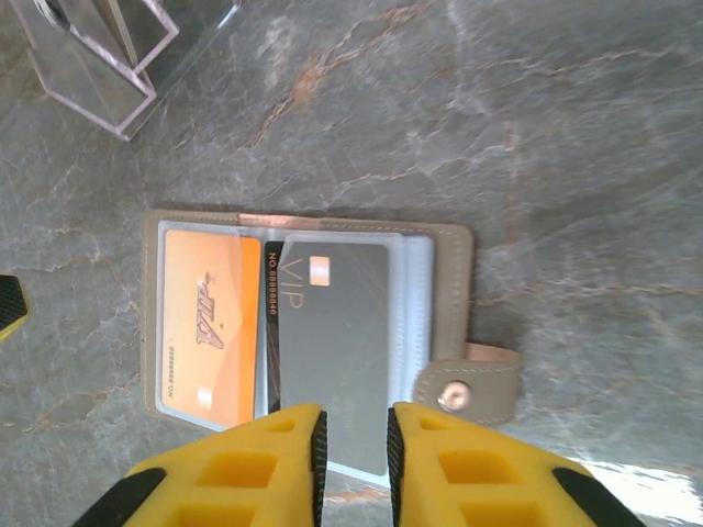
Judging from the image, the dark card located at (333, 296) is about 3.4 inches long.
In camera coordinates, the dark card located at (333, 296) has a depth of 6.4 inches.
